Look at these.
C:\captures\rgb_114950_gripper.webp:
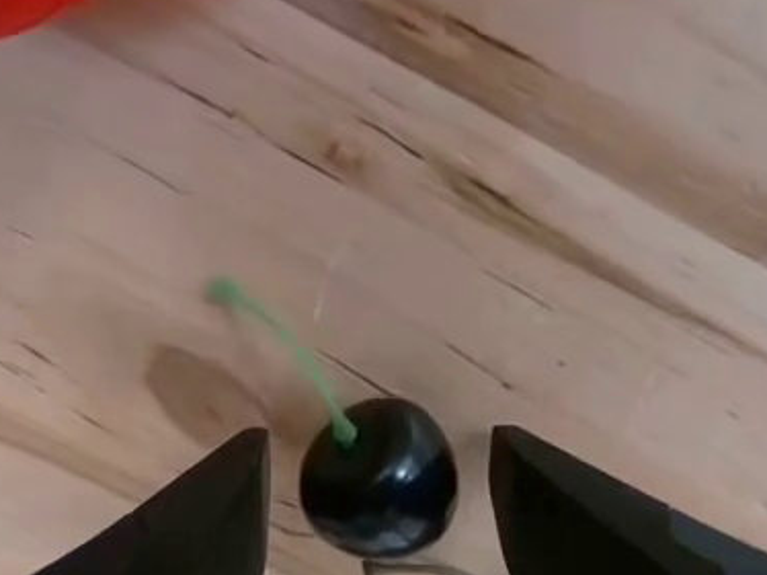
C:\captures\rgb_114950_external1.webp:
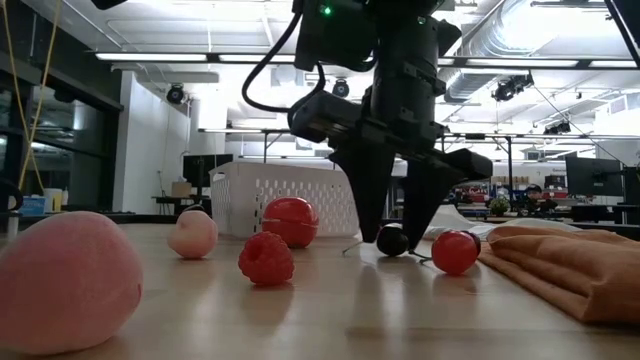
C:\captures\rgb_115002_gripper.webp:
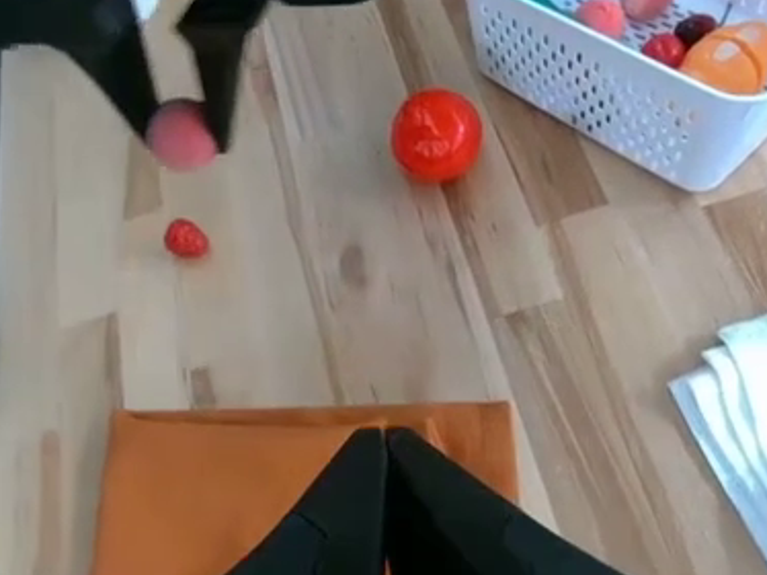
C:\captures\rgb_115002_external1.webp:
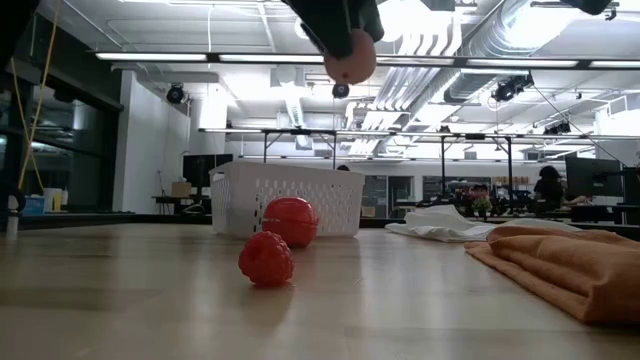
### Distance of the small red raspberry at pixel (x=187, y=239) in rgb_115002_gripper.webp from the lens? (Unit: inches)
16.7

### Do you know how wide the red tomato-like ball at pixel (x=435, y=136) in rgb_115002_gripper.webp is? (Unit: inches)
2.1

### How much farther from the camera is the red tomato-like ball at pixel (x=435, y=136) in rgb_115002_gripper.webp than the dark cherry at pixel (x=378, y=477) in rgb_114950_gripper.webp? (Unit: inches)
11.2

